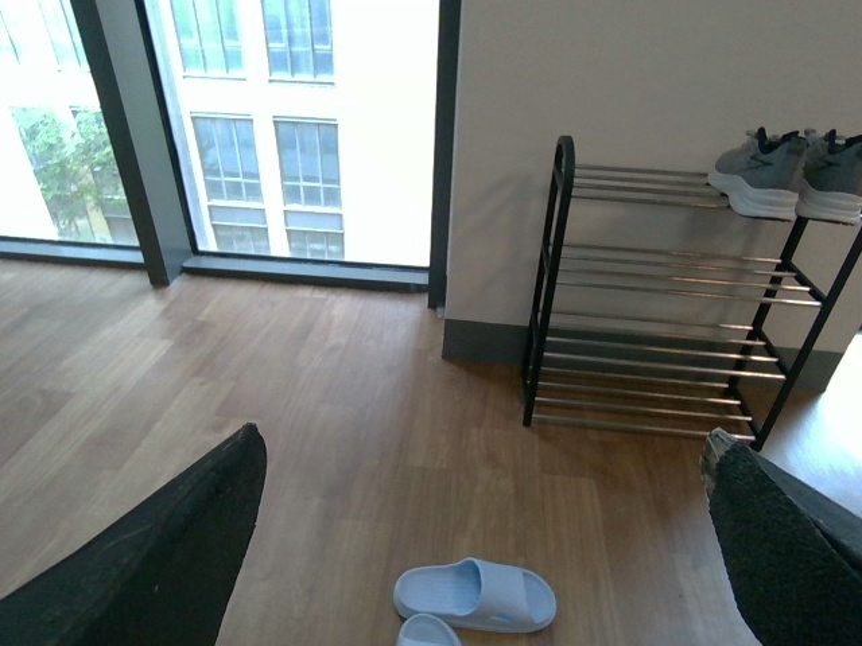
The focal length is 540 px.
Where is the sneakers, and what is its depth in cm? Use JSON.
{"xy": [792, 175], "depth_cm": 73.1}
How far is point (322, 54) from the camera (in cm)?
145.5
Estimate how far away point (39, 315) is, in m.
1.38
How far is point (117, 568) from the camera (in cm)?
6.4
